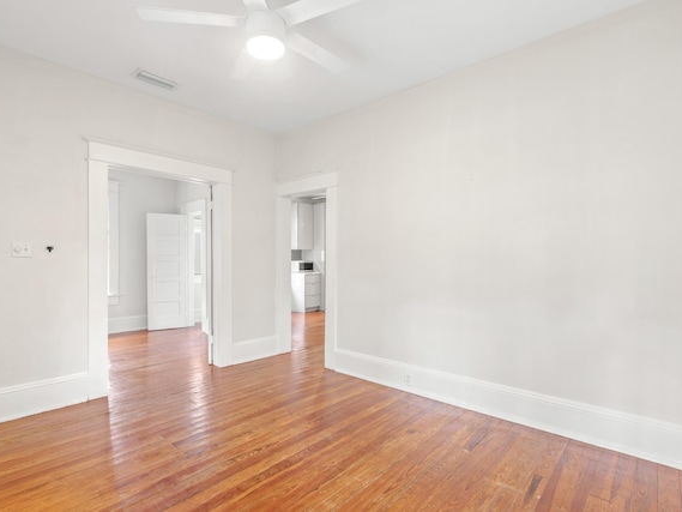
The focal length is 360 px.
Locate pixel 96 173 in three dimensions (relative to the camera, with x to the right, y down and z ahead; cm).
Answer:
(-223, -75, 321)

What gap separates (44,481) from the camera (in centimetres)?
200

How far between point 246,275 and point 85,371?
1.87 meters

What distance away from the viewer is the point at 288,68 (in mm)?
3058

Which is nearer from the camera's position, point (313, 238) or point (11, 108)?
point (11, 108)

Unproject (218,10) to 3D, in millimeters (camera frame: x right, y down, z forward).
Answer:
(-800, -1605, 2327)

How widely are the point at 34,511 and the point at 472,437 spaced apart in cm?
261

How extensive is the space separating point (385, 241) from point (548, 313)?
1.57 metres

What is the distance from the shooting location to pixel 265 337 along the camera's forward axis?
4610mm

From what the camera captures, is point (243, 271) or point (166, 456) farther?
point (243, 271)

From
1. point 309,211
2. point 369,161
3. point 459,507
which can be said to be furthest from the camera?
point 309,211

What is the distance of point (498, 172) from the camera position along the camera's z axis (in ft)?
9.77

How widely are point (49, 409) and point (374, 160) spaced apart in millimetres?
3690

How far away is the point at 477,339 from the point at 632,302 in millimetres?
1071

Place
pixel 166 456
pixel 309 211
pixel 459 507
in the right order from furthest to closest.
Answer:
1. pixel 309 211
2. pixel 166 456
3. pixel 459 507

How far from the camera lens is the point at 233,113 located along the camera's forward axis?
13.3 ft

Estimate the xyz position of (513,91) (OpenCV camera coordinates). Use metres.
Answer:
(1.37, -1.30, 2.90)

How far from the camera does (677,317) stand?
2.28m

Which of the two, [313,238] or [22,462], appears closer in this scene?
[22,462]

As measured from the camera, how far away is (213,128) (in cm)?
410

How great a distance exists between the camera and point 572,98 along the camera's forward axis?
8.66 ft

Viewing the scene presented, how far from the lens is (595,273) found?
2.54 metres

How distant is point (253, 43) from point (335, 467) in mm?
2643
